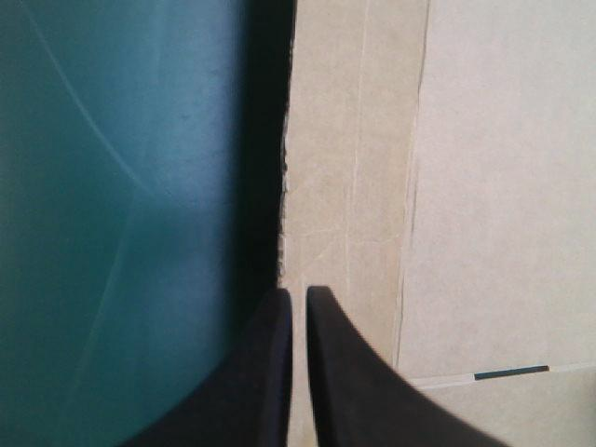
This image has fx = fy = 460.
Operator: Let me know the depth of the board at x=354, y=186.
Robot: 23.1 centimetres.
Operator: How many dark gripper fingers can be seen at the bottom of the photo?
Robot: There are two dark gripper fingers.
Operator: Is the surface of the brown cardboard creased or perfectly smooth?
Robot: Creased
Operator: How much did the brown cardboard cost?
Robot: I can't tell the price of the cardboard from the photo.
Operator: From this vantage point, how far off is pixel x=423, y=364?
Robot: 25.7 centimetres.
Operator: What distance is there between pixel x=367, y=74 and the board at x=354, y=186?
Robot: 5.5 centimetres.
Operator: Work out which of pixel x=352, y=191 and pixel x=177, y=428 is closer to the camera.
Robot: Pixel x=177, y=428.
